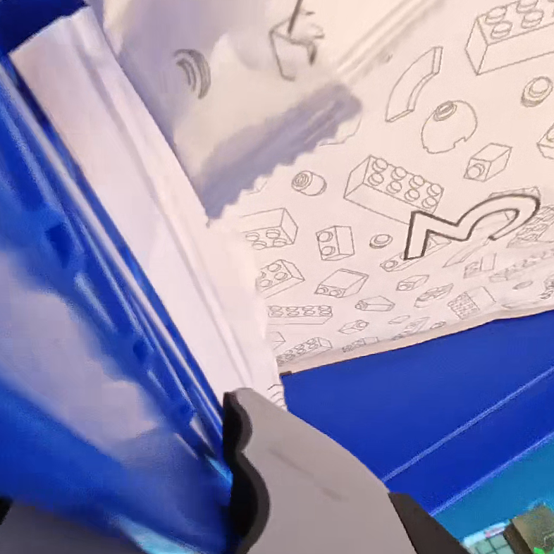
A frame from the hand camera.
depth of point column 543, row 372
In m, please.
Approximately 0.260m.
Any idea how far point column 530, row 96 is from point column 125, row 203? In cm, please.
Close to 11.3cm.
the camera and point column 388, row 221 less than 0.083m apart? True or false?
false
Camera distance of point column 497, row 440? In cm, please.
It's about 24.1cm away.
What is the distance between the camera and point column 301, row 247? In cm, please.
Maybe 17.8cm.
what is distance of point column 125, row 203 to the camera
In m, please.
Somewhere near 0.123m.
